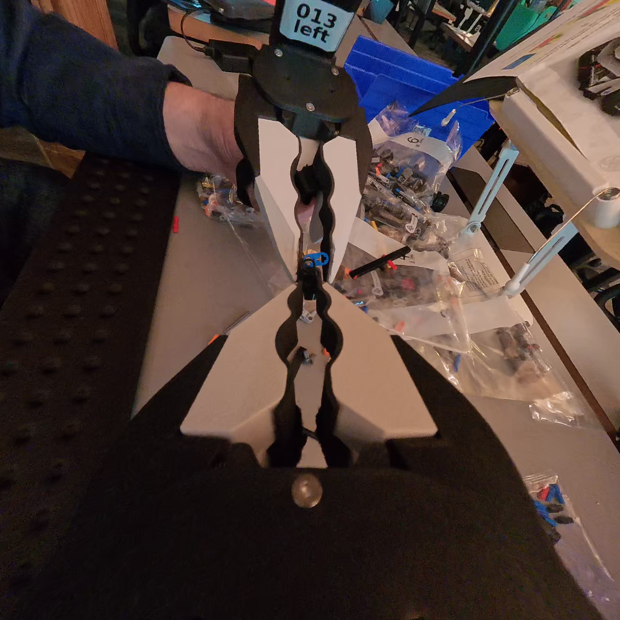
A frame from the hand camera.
Give the depth of the black connector at (308,276) relative to the camera. Measure in metres. Number only.

0.146

Now determine: the spot at pixel (393,441) or the spot at pixel (237,351), which is farther from the camera?

spot at pixel (237,351)

what depth is the spot at pixel (555,4) at
Measure in metres. Number only.

3.766

What's farther from the viewpoint: the spot at pixel (206,180) or the spot at pixel (183,543)?

spot at pixel (206,180)

Guess how far the spot at pixel (334,481) is from the lens. Measure in metres. Number only.

0.051

